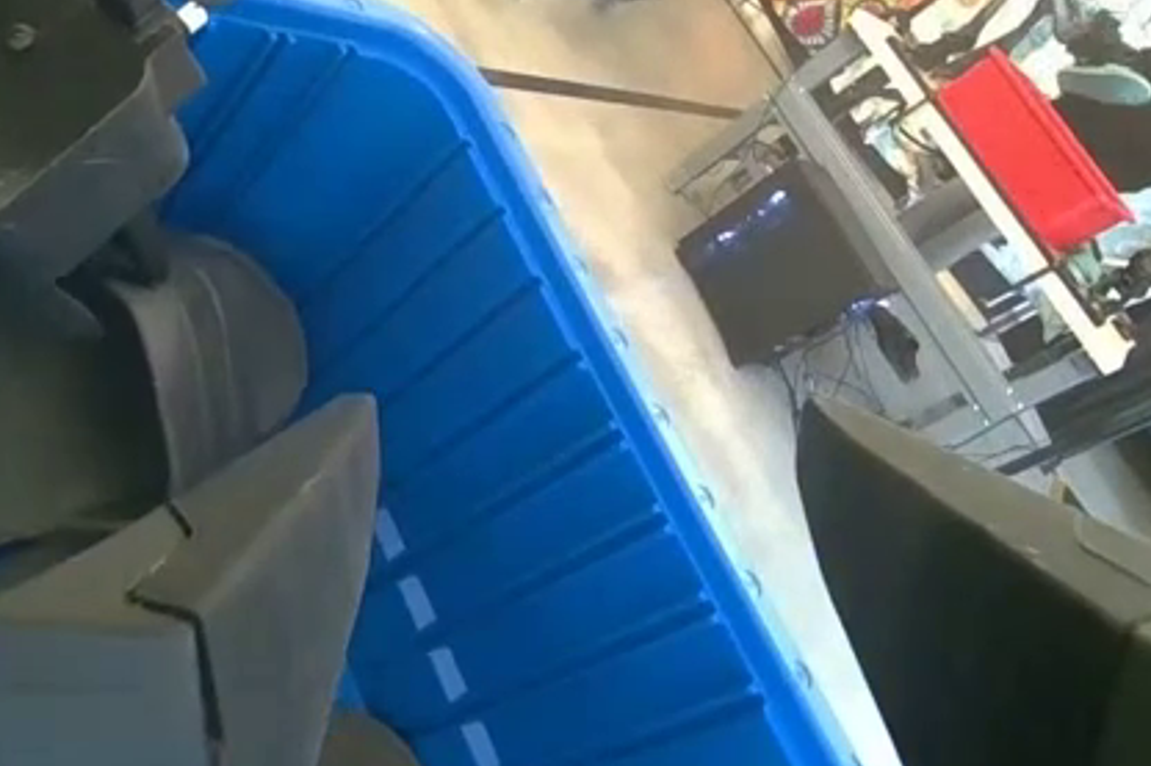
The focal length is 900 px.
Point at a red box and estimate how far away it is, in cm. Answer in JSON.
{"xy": [1030, 139], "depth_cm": 245.6}
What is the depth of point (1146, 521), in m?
4.668
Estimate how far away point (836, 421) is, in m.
0.098
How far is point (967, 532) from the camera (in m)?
0.073
